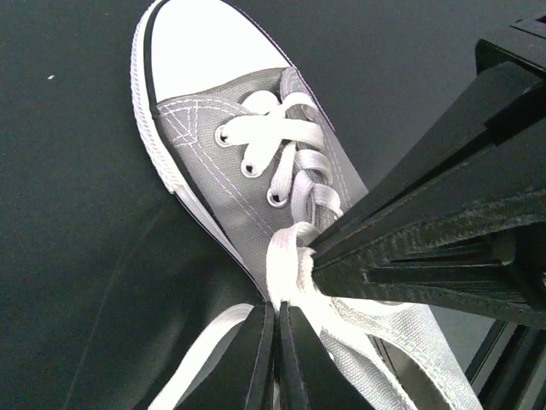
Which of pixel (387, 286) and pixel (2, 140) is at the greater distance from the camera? Pixel (2, 140)
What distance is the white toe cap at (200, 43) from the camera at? 14.7 cm
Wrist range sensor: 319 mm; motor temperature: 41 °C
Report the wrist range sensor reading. 319 mm
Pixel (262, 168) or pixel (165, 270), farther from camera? Pixel (165, 270)
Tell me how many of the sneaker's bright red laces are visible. None, because the sneaker's laces are white, not red.
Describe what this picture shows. A grey canvas sneaker with white laces lies on a dark surface while black gripper parts reach in around its laces.
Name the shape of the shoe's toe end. Rounded
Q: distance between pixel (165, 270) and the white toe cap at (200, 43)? 10.4 cm
